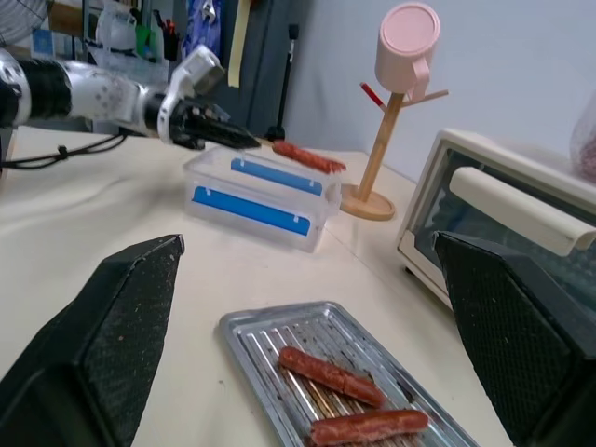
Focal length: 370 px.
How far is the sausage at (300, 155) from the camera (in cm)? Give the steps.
Actual size ≈ 9.3 cm
Opposite edges: (272, 145), (342, 171)
Apparent size = √((342 - 272)² + (171 - 145)²) = 75 px
Distance from the camera = focal length · actual size / apparent size = 370 · 9.3 / 75 = 45.9 cm
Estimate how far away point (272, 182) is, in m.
0.58
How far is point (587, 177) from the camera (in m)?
0.32
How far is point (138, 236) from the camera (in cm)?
41.1
